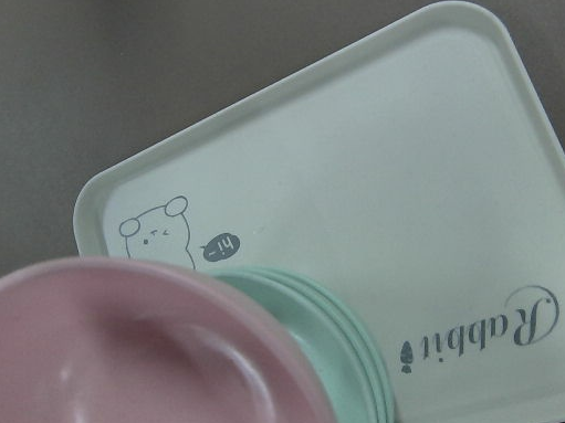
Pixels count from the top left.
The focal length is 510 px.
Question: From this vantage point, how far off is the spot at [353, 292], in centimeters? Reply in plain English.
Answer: The camera sees the spot at [353, 292] at a depth of 29.5 centimeters.

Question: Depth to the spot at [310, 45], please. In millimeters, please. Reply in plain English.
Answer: Measured from the camera, the spot at [310, 45] is 314 millimeters away.

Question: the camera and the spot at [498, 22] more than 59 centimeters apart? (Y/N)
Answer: N

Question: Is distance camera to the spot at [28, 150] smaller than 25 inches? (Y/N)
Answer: Y

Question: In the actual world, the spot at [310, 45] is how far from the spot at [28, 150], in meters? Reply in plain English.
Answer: The distance of the spot at [310, 45] from the spot at [28, 150] is about 0.244 meters.

